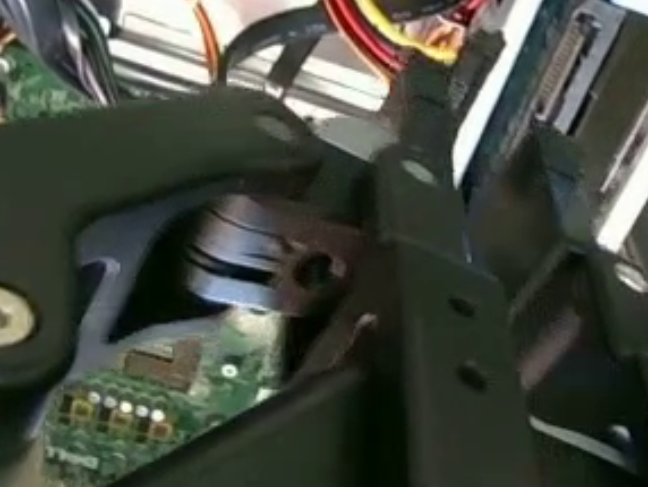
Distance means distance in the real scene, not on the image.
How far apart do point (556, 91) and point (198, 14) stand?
16.8 centimetres

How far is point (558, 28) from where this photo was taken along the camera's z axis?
182 mm

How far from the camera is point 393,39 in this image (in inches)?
7.21

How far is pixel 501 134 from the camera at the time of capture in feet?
0.64

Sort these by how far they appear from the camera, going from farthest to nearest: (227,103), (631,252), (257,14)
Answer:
(257,14) → (631,252) → (227,103)

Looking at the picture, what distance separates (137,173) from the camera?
0.308 ft

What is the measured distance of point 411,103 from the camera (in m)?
0.14

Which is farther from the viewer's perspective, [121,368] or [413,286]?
[121,368]

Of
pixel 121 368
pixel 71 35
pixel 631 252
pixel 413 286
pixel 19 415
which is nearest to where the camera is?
pixel 19 415

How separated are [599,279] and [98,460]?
0.37 m

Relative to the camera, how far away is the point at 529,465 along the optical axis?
0.07m

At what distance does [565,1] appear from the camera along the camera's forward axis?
18.1 centimetres

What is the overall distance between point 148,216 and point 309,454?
0.03 m

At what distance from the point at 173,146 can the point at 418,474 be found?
1.89 inches

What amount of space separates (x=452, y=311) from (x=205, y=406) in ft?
1.14

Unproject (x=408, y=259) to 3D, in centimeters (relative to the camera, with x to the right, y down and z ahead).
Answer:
(0.9, 0.2, 9.6)

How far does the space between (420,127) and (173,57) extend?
0.755ft

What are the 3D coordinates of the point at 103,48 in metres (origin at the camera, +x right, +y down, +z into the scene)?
(-0.064, -0.057, 0.266)

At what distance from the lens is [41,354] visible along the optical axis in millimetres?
71

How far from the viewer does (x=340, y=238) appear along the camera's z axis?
0.361 ft

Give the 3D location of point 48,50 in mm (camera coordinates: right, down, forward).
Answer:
(-73, -52, 246)

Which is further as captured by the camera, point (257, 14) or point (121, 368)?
point (121, 368)

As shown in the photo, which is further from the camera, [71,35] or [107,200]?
[71,35]
